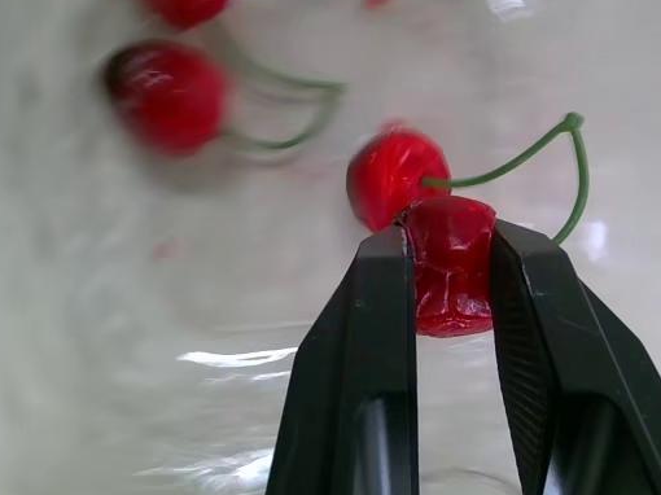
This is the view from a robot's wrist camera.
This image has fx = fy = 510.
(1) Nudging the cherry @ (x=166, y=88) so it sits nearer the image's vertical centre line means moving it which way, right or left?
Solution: right
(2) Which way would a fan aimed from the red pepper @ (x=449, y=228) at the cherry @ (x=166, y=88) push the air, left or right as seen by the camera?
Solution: left
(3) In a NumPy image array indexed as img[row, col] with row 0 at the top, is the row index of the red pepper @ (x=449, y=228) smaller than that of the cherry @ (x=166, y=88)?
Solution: no
